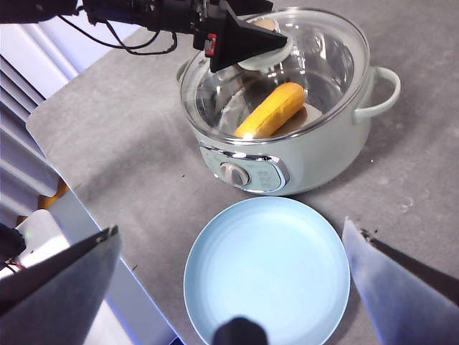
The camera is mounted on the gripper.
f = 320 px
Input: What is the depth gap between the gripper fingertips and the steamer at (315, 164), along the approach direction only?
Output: 25 cm
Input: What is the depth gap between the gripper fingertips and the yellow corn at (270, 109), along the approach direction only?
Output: 33 cm
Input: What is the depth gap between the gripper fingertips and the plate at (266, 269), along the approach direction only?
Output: 22 cm
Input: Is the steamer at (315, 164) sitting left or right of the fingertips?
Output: right
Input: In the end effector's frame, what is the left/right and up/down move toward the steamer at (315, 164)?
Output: right: 10 cm / down: 6 cm
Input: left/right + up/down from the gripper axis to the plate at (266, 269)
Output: right: 4 cm / down: 19 cm
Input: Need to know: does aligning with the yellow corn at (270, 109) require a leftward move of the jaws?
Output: no
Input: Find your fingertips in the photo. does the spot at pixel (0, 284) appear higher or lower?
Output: lower
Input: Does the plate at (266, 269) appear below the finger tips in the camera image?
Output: yes
